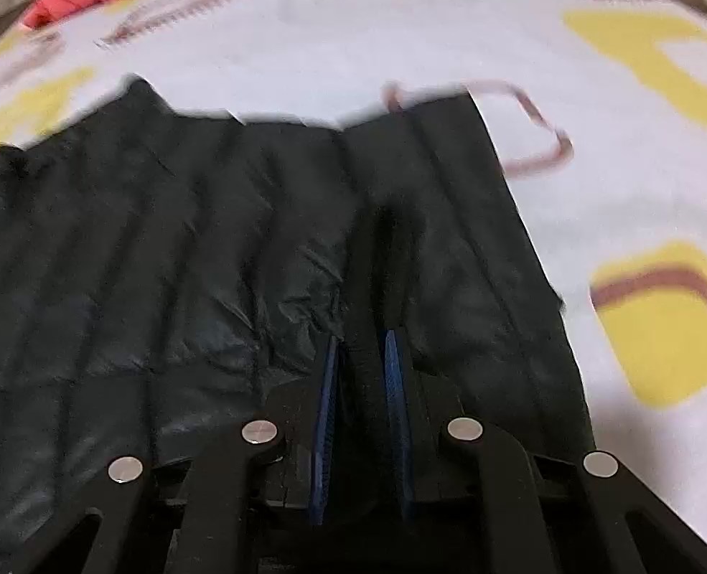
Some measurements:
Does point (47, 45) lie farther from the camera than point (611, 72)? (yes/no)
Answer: Yes.
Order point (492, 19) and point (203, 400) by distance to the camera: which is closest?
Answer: The nearer one is point (203, 400).
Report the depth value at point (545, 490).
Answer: Depth: 6.7 centimetres.
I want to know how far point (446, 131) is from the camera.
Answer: Looks like 20.9 centimetres.
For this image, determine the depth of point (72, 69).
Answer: Somewhere near 46.1 centimetres.
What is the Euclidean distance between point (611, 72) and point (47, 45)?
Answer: It comes to 93.2 centimetres.
